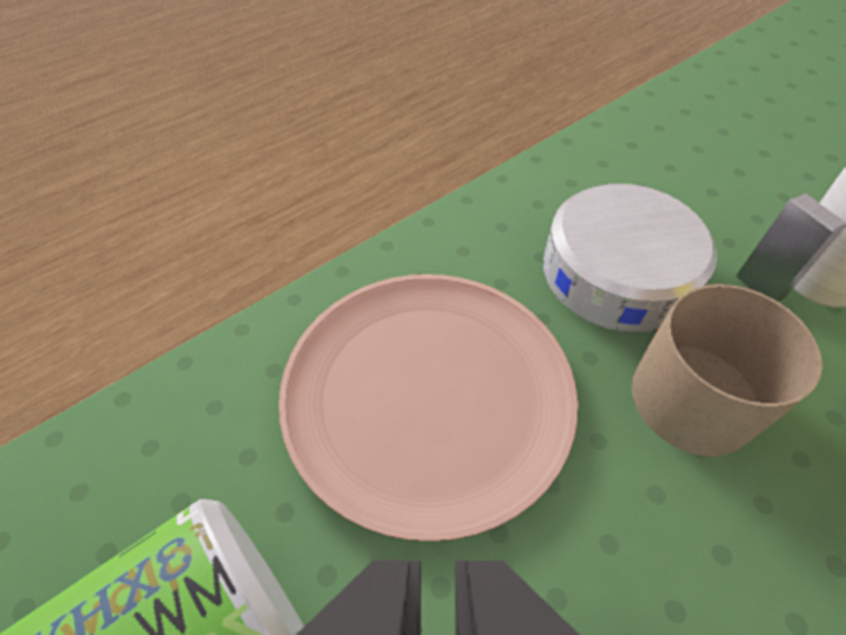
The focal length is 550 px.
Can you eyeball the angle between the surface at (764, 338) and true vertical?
1 deg.
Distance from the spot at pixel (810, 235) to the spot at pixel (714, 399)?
115mm.
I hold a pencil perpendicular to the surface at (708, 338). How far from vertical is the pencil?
88 deg.
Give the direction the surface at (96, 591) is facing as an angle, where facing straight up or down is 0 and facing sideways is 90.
34 deg.
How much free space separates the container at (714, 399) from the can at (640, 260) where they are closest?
10mm.
